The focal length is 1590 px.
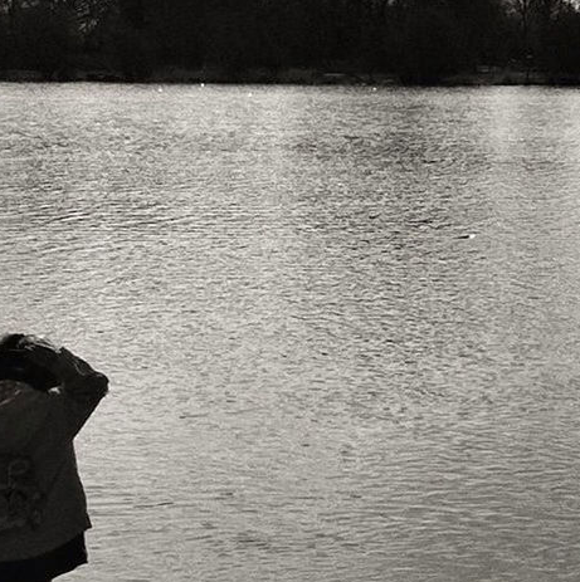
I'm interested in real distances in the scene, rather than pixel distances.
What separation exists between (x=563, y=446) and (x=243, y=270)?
9.33m

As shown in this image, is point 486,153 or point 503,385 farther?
point 486,153

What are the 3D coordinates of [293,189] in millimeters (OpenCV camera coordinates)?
(78, -1943, 30565)

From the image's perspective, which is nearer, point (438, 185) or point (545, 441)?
point (545, 441)

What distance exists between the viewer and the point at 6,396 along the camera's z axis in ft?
20.3

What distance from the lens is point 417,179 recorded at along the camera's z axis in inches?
1280

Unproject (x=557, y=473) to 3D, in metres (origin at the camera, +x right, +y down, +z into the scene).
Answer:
(1.77, 1.20, 10.40)

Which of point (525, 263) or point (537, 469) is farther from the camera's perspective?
point (525, 263)

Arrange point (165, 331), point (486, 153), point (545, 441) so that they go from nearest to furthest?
point (545, 441)
point (165, 331)
point (486, 153)

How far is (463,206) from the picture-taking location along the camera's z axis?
89.7 ft

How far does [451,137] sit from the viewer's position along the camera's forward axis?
44558 mm

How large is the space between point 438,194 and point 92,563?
70.0 feet

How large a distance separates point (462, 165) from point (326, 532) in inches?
1056

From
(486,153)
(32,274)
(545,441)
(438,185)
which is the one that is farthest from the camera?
(486,153)

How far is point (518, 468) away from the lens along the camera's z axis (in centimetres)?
1053

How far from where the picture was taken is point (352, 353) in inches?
572

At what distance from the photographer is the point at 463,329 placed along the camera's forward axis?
15.7 m

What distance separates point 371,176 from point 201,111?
27828mm

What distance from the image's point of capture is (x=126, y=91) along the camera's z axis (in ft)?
262

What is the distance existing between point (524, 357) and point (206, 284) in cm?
549

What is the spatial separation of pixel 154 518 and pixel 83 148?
30690mm

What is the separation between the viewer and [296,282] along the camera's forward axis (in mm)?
18996

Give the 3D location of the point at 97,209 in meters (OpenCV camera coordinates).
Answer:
(-3.17, -1.35, 26.62)
